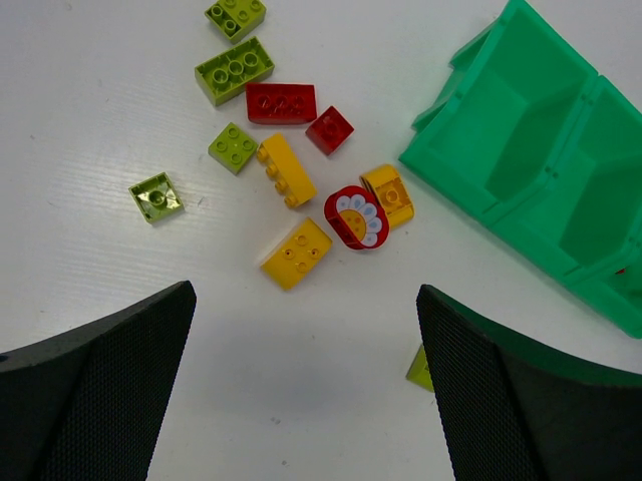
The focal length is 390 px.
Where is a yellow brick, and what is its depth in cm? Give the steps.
Pixel: (296, 254)
Edges: (273, 279), (322, 230)
Span in the image = sqrt((322 - 273)**2 + (279 - 230)**2) = 69 px
Real span ~ 6.0 cm
Distance from the camera = focal length * real span / span in the image = 390 * 6.0 / 69 = 33.9 cm
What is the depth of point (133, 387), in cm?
10.3
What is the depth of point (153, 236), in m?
0.339
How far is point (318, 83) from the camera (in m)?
0.384
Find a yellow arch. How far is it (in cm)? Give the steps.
Pixel: (388, 193)
Edges: (375, 168), (404, 222)
Span in the image = sqrt((404 - 375)**2 + (222 - 168)**2) = 61 px
Real span ~ 5.9 cm
Distance from the camera = focal length * real span / span in the image = 390 * 5.9 / 61 = 37.7 cm
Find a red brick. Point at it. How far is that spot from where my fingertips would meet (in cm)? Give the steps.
Where the fingertips would meet: pixel (303, 289), depth ~ 14.9 cm
Red brick: pixel (282, 103), depth ~ 36.0 cm
Ahead = object depth - fingertip depth = 36.0 - 14.9 = 21.1 cm
Right of the fingertips ~ -2.8 cm
Down from the fingertips ~ -14.6 cm
Distance = sqrt(ahead**2 + right**2 + down**2) = sqrt(21.1**2 + (-2.8)**2 + (-14.6)**2) = 25.8 cm
